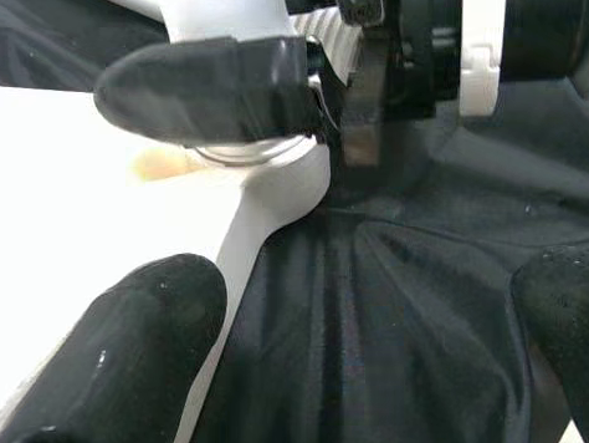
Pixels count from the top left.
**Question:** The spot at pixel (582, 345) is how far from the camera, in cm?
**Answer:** 7.3

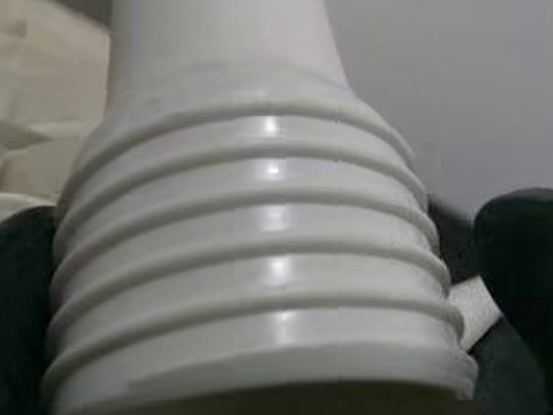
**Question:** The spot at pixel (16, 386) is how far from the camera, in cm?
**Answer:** 6.8

